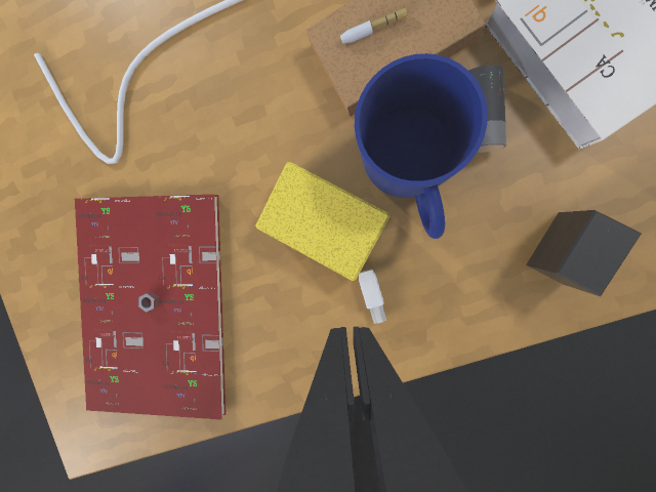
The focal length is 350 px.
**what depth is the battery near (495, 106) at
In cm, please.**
27.5

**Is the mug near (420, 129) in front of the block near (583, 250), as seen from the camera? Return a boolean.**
False

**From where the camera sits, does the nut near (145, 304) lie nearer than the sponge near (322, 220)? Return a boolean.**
False

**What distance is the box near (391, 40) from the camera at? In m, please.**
0.290

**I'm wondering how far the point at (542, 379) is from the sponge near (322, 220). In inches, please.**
42.8

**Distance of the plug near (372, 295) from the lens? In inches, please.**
12.5

